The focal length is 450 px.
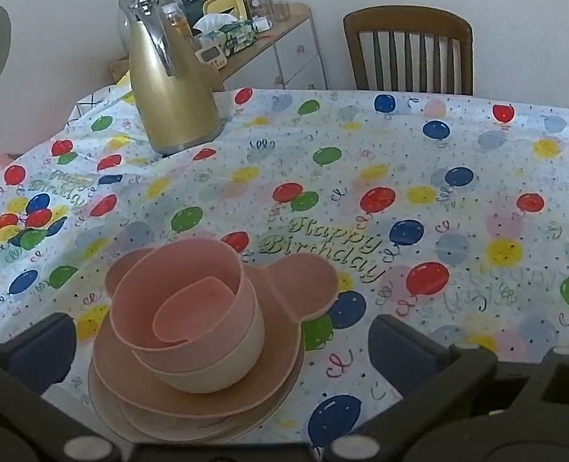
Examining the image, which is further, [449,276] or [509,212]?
[509,212]

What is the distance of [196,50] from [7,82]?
0.466 m

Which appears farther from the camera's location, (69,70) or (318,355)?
(69,70)

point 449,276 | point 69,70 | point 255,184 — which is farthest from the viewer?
point 69,70

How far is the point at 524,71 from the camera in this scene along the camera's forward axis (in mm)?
1207

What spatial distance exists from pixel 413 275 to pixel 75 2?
3.465 ft

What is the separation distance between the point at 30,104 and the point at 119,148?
35.3 cm

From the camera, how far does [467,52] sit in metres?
1.117

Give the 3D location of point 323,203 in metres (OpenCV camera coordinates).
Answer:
(0.050, -0.035, 0.580)

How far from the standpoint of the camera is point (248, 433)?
13.70 inches

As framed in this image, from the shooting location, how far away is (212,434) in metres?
0.323

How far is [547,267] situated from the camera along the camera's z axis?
0.418 meters

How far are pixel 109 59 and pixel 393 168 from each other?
88.7cm

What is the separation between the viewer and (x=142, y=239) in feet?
1.935

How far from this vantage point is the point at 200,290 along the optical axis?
1.222ft

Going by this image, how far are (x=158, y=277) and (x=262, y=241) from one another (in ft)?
0.619

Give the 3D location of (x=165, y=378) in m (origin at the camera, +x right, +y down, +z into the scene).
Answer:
(-0.091, 0.116, 0.334)

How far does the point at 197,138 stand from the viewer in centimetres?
77.2

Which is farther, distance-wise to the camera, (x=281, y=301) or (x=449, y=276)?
(x=449, y=276)

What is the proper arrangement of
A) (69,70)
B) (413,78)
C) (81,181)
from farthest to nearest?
(413,78) > (69,70) > (81,181)

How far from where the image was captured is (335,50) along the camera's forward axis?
57.22 inches

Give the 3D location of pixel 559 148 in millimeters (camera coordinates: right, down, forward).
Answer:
(408, -113, 571)

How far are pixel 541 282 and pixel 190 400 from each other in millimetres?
352
